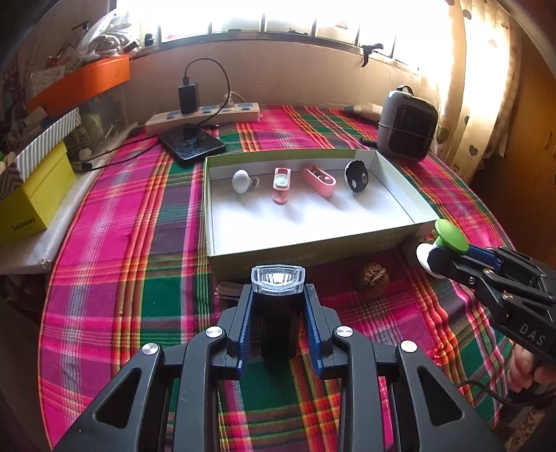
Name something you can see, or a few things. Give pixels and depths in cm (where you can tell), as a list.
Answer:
- phone (191, 146): 30.1 cm
- walnut (374, 278): 15.6 cm
- white knob (240, 181): 22.7 cm
- power strip (205, 116): 37.5 cm
- black disc (356, 176): 25.0 cm
- yellow box (34, 202)

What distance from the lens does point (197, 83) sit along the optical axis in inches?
13.95

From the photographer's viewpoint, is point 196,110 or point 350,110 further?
point 350,110

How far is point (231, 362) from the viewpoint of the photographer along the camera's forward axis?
67 millimetres

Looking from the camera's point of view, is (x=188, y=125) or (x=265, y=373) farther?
(x=188, y=125)

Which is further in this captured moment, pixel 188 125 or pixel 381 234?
pixel 188 125

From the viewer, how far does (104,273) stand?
0.523 ft

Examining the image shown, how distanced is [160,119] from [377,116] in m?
0.534

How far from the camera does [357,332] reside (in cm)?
7.5

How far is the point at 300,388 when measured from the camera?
119 mm

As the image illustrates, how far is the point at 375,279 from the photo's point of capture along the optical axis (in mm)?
155

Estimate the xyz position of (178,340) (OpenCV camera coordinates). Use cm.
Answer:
(-7.4, 7.8, 13.4)

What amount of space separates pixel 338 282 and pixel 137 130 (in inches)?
21.44

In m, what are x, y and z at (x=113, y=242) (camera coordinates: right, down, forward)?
(-0.181, 0.006, 0.185)

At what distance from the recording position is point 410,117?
0.918 feet

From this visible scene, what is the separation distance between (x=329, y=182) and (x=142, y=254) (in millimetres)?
224

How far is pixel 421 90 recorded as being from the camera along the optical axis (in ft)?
1.374
